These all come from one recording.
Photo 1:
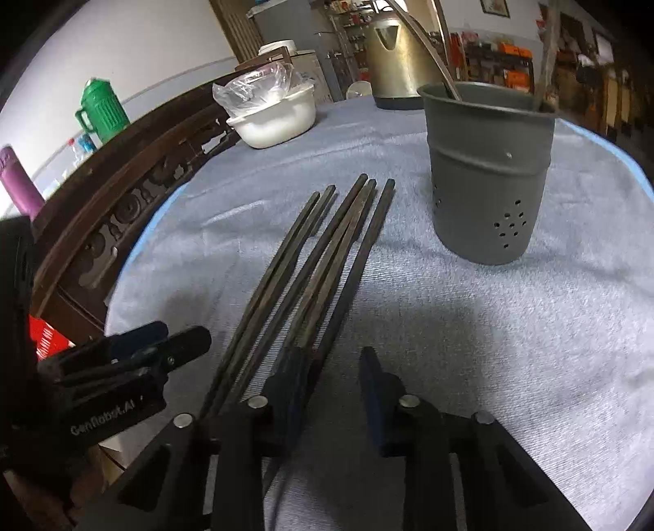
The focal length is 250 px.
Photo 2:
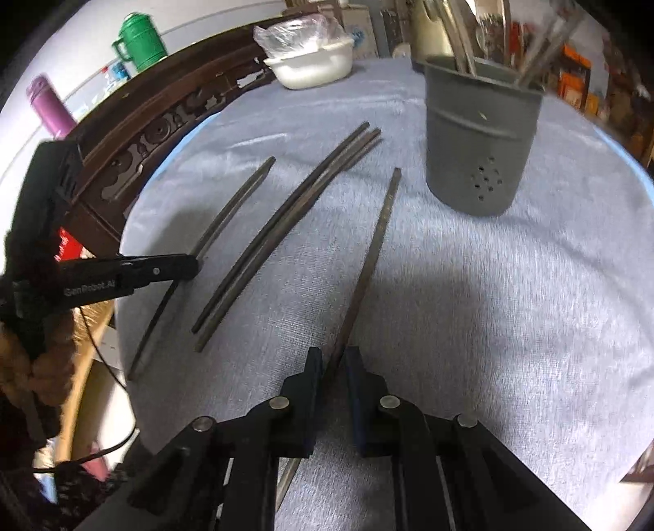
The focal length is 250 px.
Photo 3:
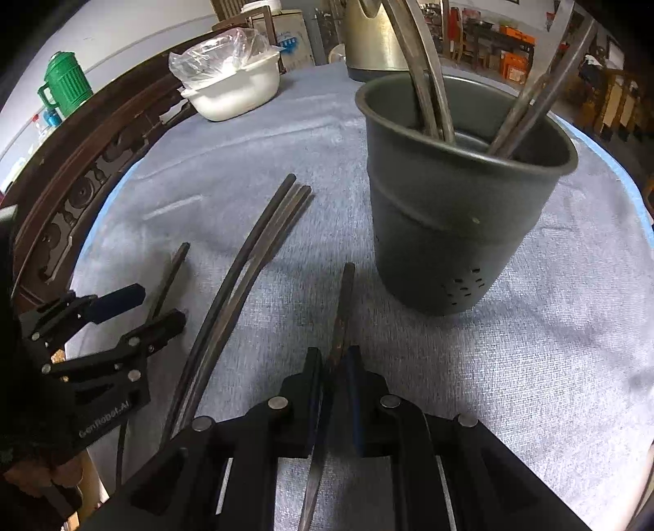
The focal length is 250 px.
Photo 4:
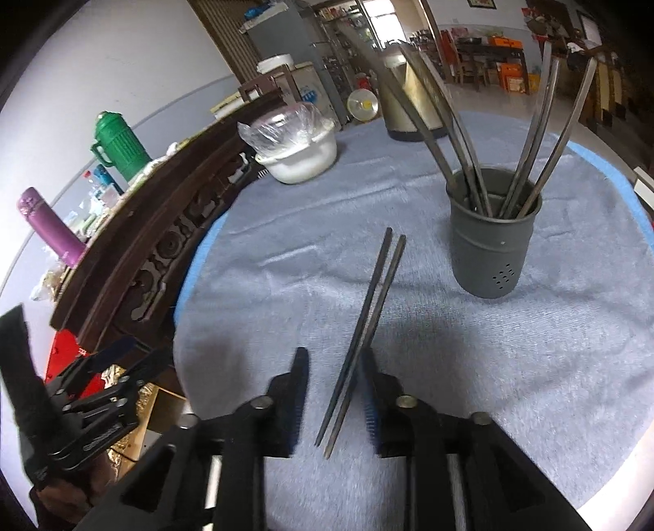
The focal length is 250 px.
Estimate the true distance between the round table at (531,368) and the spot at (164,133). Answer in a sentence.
The distance is about 2005 millimetres.
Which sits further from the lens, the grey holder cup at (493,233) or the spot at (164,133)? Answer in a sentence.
My answer is the spot at (164,133).
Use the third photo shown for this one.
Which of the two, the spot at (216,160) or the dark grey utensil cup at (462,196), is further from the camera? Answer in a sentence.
The spot at (216,160) is the more distant one.
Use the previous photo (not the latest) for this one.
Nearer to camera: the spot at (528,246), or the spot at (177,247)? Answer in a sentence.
The spot at (528,246) is closer to the camera.
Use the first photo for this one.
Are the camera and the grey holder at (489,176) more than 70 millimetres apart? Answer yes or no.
Yes
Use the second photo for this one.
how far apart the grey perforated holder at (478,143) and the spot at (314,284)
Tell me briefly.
roughly 132 millimetres
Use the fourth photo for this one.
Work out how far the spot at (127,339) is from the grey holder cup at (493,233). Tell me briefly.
Approximately 336 millimetres.
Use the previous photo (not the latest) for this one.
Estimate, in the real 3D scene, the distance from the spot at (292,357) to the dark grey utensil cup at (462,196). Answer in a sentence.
That's roughly 113 millimetres.
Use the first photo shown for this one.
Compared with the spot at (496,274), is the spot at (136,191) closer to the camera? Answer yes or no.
No
